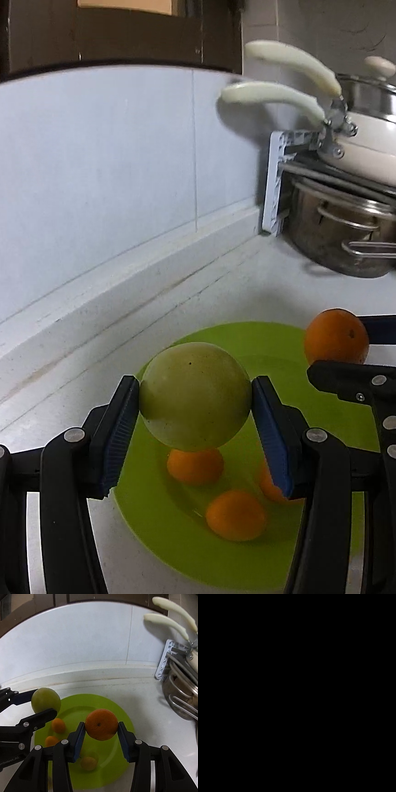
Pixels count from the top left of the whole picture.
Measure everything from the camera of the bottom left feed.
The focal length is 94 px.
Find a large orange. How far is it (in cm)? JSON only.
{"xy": [101, 725], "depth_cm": 10.2}
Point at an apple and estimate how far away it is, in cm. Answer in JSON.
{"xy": [46, 699], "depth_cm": 11.2}
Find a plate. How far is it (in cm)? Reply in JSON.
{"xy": [73, 723], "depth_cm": 20.8}
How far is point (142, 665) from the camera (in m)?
0.29
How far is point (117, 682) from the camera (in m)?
0.31
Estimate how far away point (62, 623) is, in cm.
16.9
